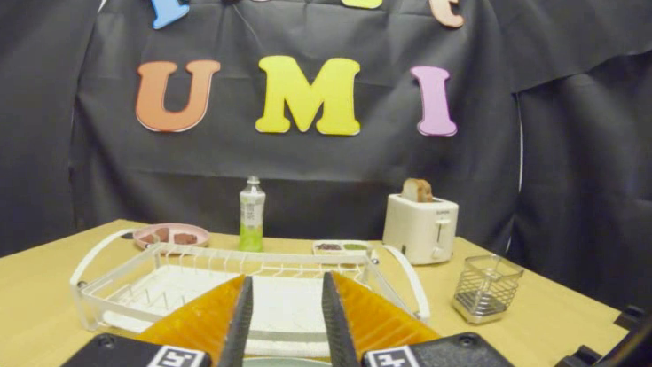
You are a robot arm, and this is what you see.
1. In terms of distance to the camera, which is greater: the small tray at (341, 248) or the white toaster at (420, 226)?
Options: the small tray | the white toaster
the small tray
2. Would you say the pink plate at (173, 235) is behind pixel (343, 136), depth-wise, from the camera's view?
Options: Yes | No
No
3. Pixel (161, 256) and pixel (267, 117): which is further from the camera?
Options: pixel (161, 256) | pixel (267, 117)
pixel (267, 117)
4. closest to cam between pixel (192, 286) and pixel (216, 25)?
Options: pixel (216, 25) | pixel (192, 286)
pixel (192, 286)
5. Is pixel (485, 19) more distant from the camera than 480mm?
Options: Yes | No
Yes
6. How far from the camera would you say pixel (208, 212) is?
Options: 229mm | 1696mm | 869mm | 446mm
869mm
